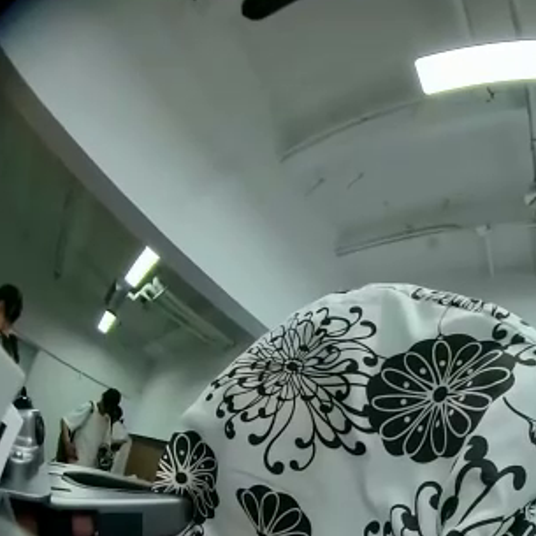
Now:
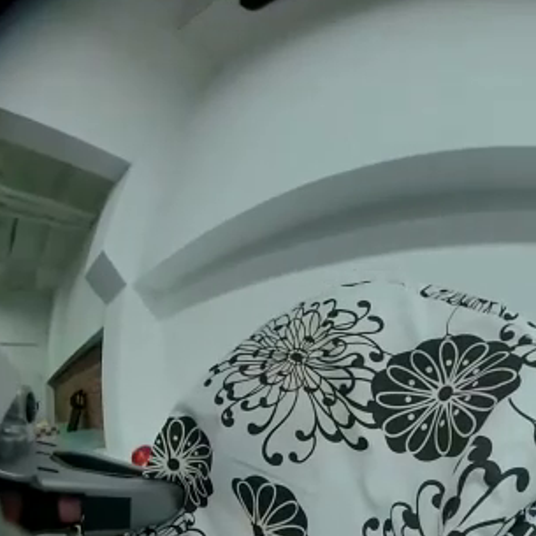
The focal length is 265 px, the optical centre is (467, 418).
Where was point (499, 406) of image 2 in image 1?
[494, 405]
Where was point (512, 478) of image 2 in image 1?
[509, 477]
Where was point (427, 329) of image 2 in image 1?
[420, 331]
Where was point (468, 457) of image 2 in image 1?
[464, 457]
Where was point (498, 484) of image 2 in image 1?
[495, 482]
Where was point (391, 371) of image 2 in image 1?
[385, 375]
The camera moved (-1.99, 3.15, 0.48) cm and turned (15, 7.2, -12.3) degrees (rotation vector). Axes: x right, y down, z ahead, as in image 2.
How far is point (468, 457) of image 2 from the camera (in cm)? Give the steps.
In image 1: (464, 457)
Lens distortion: small
Without the rotation = (464, 457) rotated by (-15, -7.2, 12.3) degrees = (412, 527)
Disparity in y = 527 - 457 = 70 px
Pixels from centre = 527 - 418 = 109 px
Depth = (focal length · move down - pixels from centre · move ahead) / disparity = (265 · 3.15 - 109 · 0.48) / 70 = (834.75 - 52.32) / 70 = 782.43 / 70 = 11.2 cm
